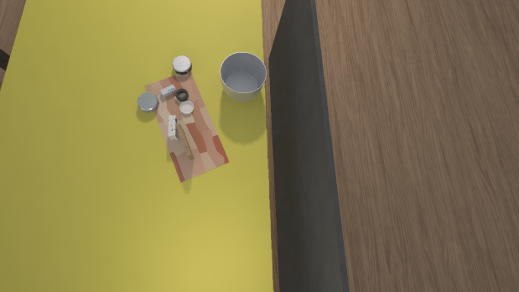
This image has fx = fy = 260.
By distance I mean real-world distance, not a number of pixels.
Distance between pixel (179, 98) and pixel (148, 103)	12.6 cm
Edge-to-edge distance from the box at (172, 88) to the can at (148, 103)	2.5 cm
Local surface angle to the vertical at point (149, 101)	90 degrees
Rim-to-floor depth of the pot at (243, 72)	13.2 cm
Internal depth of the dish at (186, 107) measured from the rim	0.9 cm
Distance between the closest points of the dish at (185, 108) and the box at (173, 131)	3.6 cm
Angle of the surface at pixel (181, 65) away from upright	89 degrees
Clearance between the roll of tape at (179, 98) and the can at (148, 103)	7.6 cm
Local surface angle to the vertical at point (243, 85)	90 degrees
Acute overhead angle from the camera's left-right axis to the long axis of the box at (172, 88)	32 degrees
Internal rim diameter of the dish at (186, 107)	5.6 cm
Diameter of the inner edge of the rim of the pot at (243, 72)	18.9 cm
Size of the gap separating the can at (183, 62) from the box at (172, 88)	6.2 cm
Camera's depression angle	75 degrees
